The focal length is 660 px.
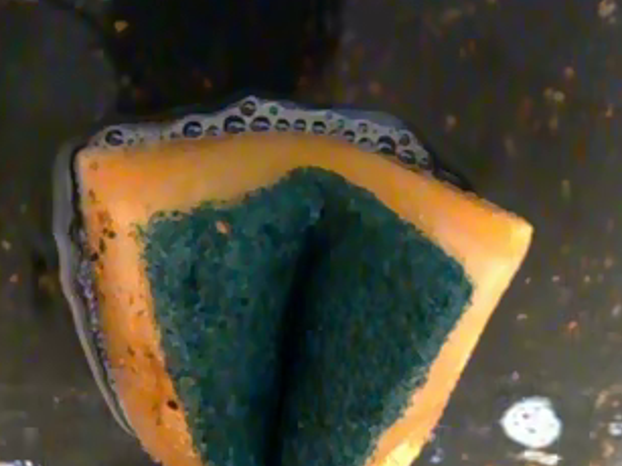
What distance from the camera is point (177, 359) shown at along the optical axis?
0.074m

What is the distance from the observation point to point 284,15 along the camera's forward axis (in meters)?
0.081

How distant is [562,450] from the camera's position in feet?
0.363

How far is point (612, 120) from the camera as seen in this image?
3.70 inches

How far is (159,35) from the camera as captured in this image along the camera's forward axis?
7.9 cm

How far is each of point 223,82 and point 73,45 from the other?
1.9 cm

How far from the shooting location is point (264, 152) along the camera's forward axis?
7.9cm

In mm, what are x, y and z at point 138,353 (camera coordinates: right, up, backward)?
(-21, -15, -80)

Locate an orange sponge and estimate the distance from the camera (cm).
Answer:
(296, 317), 8.0 cm

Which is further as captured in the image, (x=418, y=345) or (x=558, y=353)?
(x=558, y=353)

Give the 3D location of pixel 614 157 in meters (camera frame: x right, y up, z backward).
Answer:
(0.042, 0.011, -0.096)

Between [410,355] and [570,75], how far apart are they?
0.148 ft

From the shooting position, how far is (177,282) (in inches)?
2.85

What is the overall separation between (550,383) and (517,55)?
0.169 ft

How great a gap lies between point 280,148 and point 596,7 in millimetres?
45

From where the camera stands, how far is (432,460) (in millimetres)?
108
